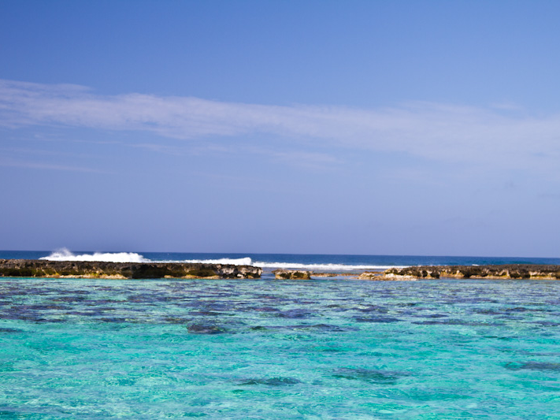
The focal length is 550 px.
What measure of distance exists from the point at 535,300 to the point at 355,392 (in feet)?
68.6

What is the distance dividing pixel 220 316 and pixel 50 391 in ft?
31.9

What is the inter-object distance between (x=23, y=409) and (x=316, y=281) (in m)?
35.9

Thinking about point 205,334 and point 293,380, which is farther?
point 205,334

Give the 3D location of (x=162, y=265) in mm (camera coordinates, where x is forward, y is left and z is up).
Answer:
(41046, 8734, -4111)

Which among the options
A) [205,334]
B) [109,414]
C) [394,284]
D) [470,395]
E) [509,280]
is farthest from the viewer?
[509,280]

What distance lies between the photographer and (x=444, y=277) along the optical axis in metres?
51.7

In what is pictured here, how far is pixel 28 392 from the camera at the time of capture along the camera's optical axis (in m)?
8.33

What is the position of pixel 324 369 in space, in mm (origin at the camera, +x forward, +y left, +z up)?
(10347, -821, -2983)

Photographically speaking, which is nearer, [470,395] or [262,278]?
[470,395]

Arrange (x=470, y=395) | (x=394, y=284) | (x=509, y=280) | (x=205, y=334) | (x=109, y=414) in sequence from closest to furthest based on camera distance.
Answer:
(x=109, y=414) → (x=470, y=395) → (x=205, y=334) → (x=394, y=284) → (x=509, y=280)

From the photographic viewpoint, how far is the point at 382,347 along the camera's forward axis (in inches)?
502

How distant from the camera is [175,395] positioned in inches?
330

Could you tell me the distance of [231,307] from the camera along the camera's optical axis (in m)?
20.9

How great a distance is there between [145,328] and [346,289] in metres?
20.2

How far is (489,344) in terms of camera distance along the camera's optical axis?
1338 cm

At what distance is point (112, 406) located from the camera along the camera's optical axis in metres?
7.75

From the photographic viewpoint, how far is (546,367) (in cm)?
1095

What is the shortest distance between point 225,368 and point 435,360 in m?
4.35

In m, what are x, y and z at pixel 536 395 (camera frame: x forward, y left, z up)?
(8.90, -4.08, -2.96)

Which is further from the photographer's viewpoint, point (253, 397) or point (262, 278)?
point (262, 278)

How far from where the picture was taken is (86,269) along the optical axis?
38.5 metres

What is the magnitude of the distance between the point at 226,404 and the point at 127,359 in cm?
374
